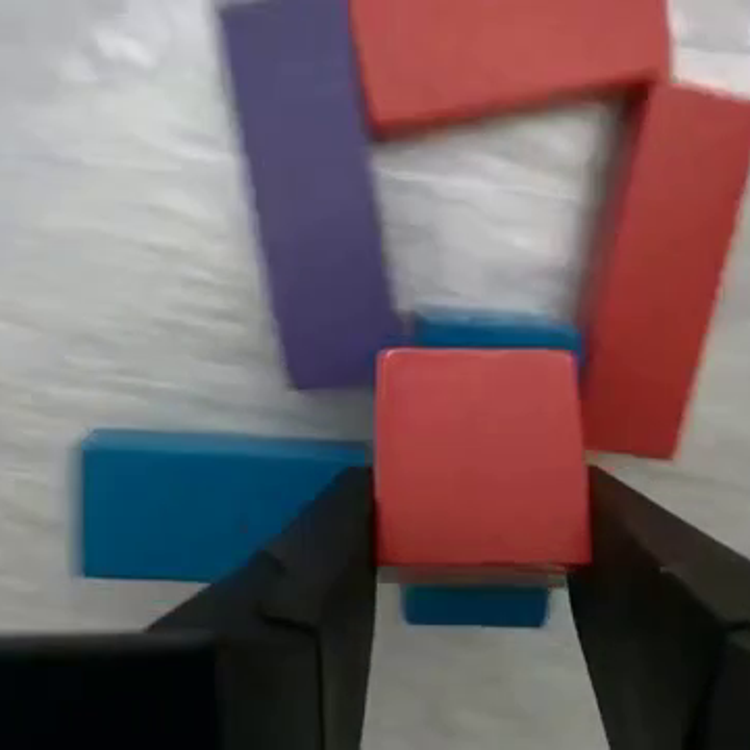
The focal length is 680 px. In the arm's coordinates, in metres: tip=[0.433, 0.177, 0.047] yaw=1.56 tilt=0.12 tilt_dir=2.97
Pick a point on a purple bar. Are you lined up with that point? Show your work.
Purple bar: pixel (303, 198)
Spot straight below the gripper: (482, 491)
Error right in the image ≈ -0.032 m
Error up in the image ≈ 0.046 m
Image right, in the arm's axes = (cos(yaw), sin(yaw)) = (cos(1.56), sin(1.56)) = (0.011, 1.000)
Image up, in the arm's axes = (-sin(yaw), cos(yaw)) = (-1.000, 0.011)
Move = error right · image right + error up · image up = -0.032 · (0.011, 1.000) + 0.046 · (-1.000, 0.011) = (-0.046, -0.031) m
Goal = tip + move = (0.433, 0.177) + (-0.046, -0.031) = (0.387, 0.146) m
Distance to move = √((-0.046)² + (-0.031)²) = 0.055 m
Lined up (within 0.02 m)? 0.055 ≥ 0.02, so no
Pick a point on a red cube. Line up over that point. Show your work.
Red cube: pixel (482, 478)
Spot straight below the gripper: (482, 491)
Error right in the image ≈ -0.002 m
Error up in the image ≈ 0.009 m
Image right, in the arm's axes = (cos(yaw), sin(yaw)) = (cos(1.56), sin(1.56)) = (0.011, 1.000)
Image up, in the arm's axes = (-sin(yaw), cos(yaw)) = (-1.000, 0.011)
Move = error right · image right + error up · image up = -0.002 · (0.011, 1.000) + 0.009 · (-1.000, 0.011) = (-0.009, -0.002) m
Goal = tip + move = (0.433, 0.177) + (-0.009, -0.002) = (0.424, 0.175) m
Distance to move = √((-0.009)² + (-0.002)²) = 0.009 m
Lined up before the move (within 0.02 m)? 0.009 < 0.02, so yes
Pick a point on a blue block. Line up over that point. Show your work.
Blue block: pixel (217, 501)
Spot straight below the gripper: (482, 491)
Error right in the image ≈ -0.052 m
Error up in the image ≈ -0.016 m
Image right, in the arm's axes = (cos(yaw), sin(yaw)) = (cos(1.56), sin(1.56)) = (0.011, 1.000)
Image up, in the arm's axes = (-sin(yaw), cos(yaw)) = (-1.000, 0.011)
Move = error right · image right + error up · image up = -0.052 · (0.011, 1.000) + (-0.016) · (-1.000, 0.011) = (0.015, -0.052) m
Goal = tip + move = (0.433, 0.177) + (0.015, -0.052) = (0.448, 0.125) m
Distance to move = √(0.015² + (-0.052)²) = 0.054 m
Lined up before the move (within 0.02 m)? 0.054 ≥ 0.02, so no
